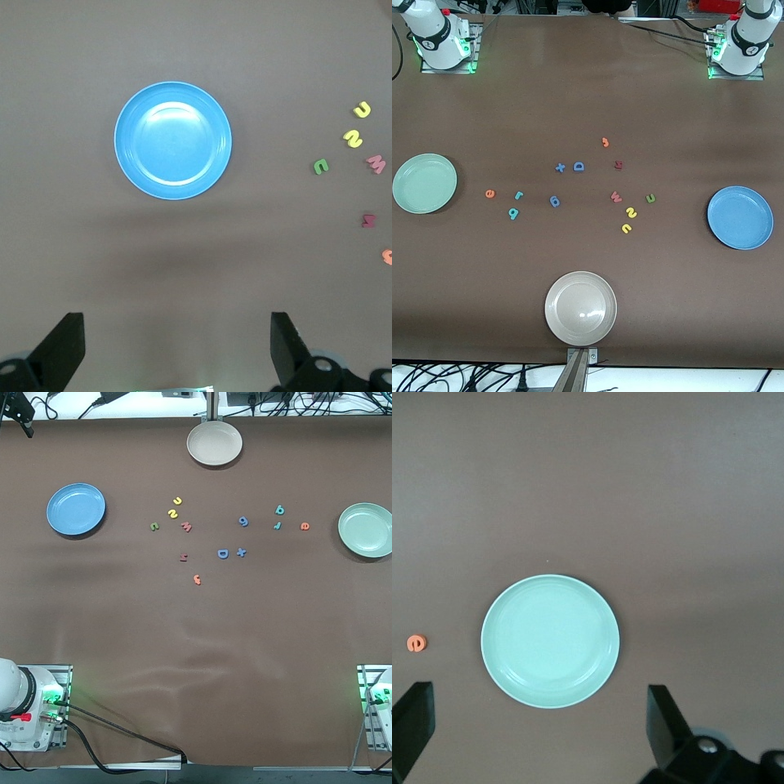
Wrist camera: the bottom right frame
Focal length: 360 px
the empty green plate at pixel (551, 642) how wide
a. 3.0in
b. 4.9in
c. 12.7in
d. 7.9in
d
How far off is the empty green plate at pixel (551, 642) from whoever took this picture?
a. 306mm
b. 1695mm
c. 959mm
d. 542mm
d
